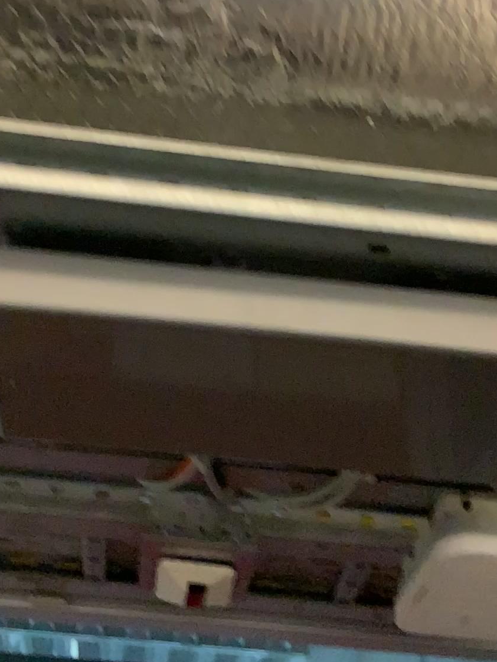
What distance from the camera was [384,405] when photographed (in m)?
0.70

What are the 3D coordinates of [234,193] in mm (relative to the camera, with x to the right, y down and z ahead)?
(-10, -95, 651)

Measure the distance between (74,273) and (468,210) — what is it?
276 millimetres

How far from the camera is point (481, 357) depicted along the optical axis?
65 centimetres

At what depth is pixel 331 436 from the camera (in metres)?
0.74

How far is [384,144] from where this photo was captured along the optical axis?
0.72 meters

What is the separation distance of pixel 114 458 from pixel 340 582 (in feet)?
1.31

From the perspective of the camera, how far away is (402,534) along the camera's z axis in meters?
1.03

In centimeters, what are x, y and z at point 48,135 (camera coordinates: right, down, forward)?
(-14, -14, 68)

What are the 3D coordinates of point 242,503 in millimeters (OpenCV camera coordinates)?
(-6, 176, 990)

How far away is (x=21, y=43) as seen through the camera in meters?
0.75

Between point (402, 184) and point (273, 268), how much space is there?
11 centimetres

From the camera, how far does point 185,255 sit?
2.15ft

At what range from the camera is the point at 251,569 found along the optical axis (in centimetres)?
116

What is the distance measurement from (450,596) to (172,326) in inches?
20.0

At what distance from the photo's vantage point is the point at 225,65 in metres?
0.76
